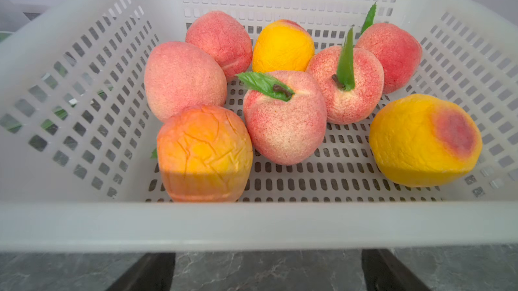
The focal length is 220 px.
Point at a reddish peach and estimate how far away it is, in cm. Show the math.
Position in the image: (394, 46)
Opposite edges: (374, 24), (409, 80)
Apparent size = √((409 − 374)² + (80 − 24)²) = 66 px
Real size ≈ 6.6 cm
Distance from the camera = focal length × real size / apparent size = 220 × 6.6 / 66 = 22.0 cm
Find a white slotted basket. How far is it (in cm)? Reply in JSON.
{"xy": [57, 183], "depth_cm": 11.9}
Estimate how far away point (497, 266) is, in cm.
16.4
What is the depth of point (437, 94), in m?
0.229
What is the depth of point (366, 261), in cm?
9.4
